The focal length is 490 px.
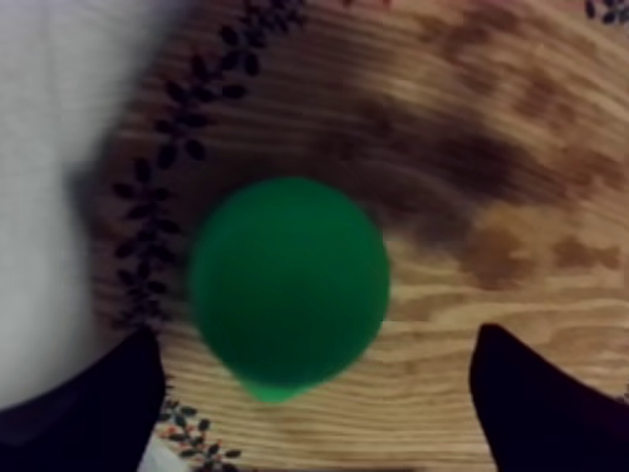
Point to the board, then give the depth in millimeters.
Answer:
[530,165], 178 millimeters

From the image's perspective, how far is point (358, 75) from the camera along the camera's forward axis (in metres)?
0.16

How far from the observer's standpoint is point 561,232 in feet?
0.63

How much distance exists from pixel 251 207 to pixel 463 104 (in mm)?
88

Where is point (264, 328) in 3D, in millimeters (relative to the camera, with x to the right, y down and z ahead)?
(-14, 25, 132)

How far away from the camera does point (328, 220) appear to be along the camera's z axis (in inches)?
5.18

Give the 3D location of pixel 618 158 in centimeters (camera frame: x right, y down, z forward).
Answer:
(13.1, -3.4, 18.0)

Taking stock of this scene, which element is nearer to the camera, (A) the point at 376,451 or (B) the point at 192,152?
(B) the point at 192,152

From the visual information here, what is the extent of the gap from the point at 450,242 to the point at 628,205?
0.09m

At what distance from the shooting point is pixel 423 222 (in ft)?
0.60

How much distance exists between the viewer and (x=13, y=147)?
0.496 feet

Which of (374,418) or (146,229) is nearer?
(146,229)

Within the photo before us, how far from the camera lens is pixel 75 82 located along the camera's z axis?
146mm

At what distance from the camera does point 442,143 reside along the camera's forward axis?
17.1cm

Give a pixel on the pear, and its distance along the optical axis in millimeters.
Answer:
(290,281), 129 millimeters

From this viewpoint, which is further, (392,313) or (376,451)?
(376,451)

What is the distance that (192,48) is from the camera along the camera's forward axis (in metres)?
0.14

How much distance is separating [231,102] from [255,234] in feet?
0.16

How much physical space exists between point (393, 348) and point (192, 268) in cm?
10.1
